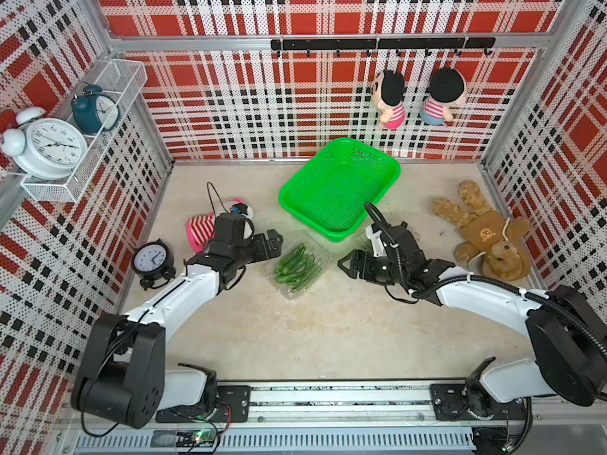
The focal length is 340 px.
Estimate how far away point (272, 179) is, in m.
1.195
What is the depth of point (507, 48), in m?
0.953
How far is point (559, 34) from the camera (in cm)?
88.1
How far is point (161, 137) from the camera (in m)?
1.188
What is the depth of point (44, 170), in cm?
61.8
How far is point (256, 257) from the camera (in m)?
0.806
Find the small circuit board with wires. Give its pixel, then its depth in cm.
(191, 437), 71.0 cm
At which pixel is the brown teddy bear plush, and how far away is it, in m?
(501, 243), 0.899 m
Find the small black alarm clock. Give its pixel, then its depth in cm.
(152, 262), 95.4 cm
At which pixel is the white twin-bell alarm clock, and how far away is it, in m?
(41, 148), 0.623 m
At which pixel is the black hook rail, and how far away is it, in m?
(426, 44), 0.896 m
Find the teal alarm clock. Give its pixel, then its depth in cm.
(94, 111), 72.3 cm
